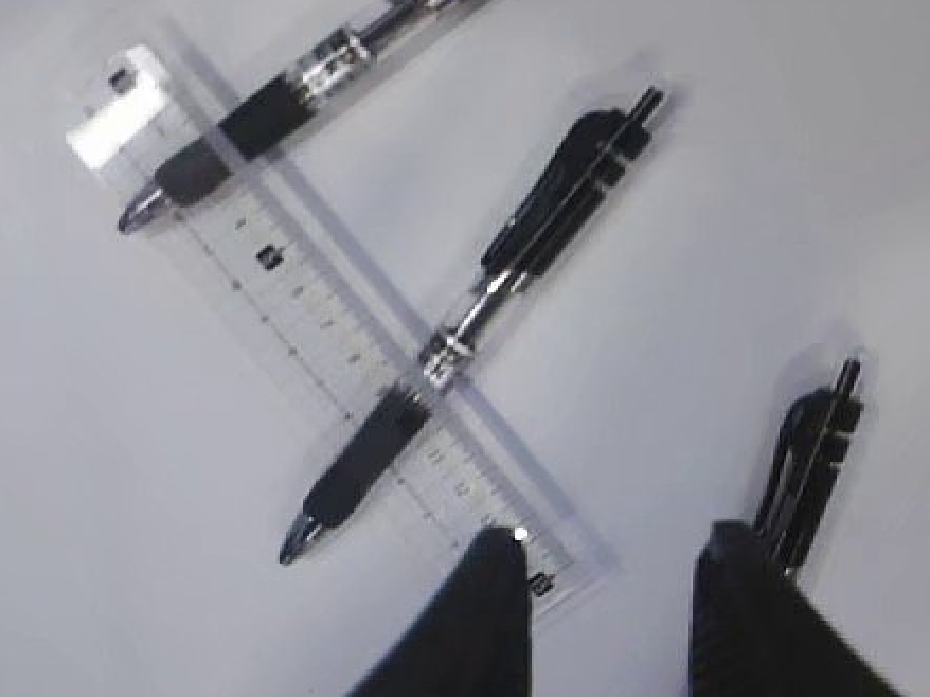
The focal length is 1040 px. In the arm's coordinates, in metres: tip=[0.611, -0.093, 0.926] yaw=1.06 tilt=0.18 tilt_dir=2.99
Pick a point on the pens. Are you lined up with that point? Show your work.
Pens: at (547, 229)
Spot straight below the gripper: (625, 300)
Gap right in the picture ≈ -0.017 m
Gap up in the picture ≈ 0.019 m
Picture right, in the arm's axes = (cos(yaw), sin(yaw)) = (cos(1.06), sin(1.06)) = (0.489, 0.872)
Picture up, in the arm's axes = (-sin(yaw), cos(yaw)) = (-0.872, 0.489)
Move = gap right * picture right + gap up * picture up = -0.017 * (0.489, 0.872) + 0.019 * (-0.872, 0.489) = (-0.025, -0.006) m
New position = tip + move = (0.611, -0.093) + (-0.025, -0.006) = (0.586, -0.099) m
Length of the move = sqrt((-0.025)^2 + (-0.006)^2) = 0.026 m
Lined up (within 0.02 m)? 0.026 >= 0.02, so no
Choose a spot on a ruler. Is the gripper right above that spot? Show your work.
Ruler: at (344, 314)
Spot straight below the gripper: (625, 300)
Gap right in the picture ≈ -0.067 m
Gap up in the picture ≈ -0.002 m
Picture right, in the arm's axes = (cos(yaw), sin(yaw)) = (cos(1.06), sin(1.06)) = (0.489, 0.872)
Picture up, in the arm's axes = (-sin(yaw), cos(yaw)) = (-0.872, 0.489)
Move = gap right * picture right + gap up * picture up = -0.067 * (0.489, 0.872) + (-0.002) * (-0.872, 0.489) = (-0.031, -0.059) m
New position = tip + move = (0.611, -0.093) + (-0.031, -0.059) = (0.580, -0.152) m
Length of the move = sqrt((-0.031)^2 + (-0.059)^2) = 0.067 m
Lined up (within 0.02 m)? 0.067 >= 0.02, so no
